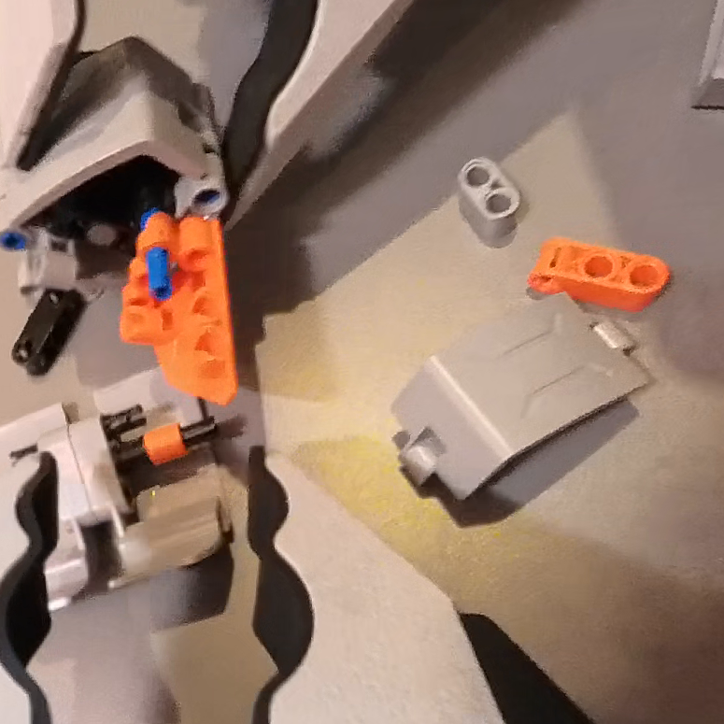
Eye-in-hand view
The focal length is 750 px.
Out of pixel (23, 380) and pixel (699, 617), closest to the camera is pixel (699, 617).
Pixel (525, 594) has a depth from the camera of 15.3 centimetres.
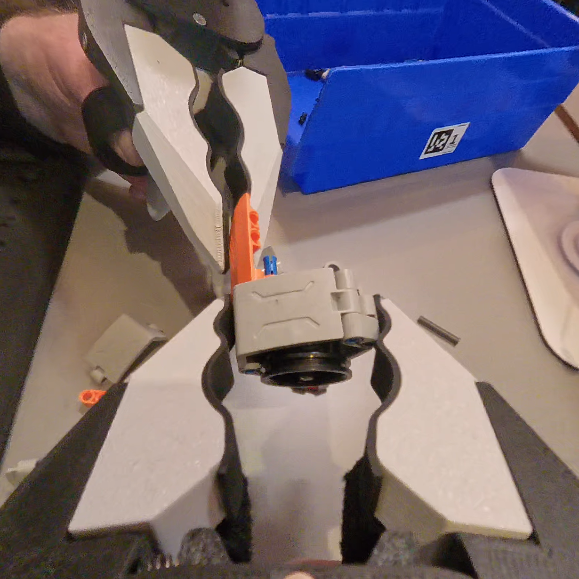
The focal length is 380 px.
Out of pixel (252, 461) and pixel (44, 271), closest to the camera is pixel (252, 461).
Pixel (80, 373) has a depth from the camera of 21.8 centimetres.
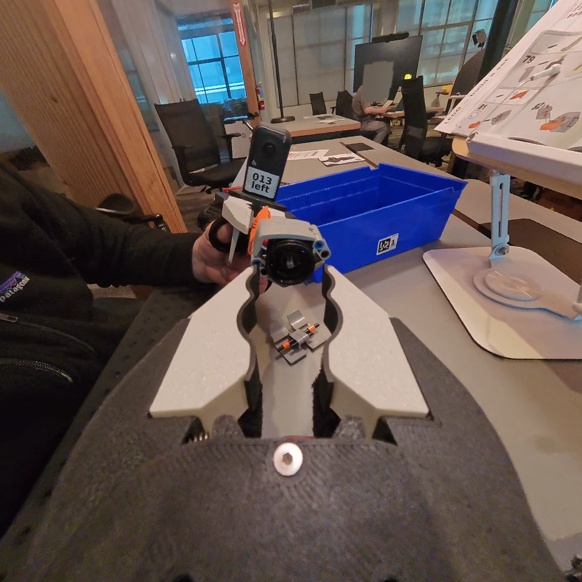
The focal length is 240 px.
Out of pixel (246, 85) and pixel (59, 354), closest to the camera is pixel (59, 354).
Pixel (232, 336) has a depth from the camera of 8.4 centimetres.
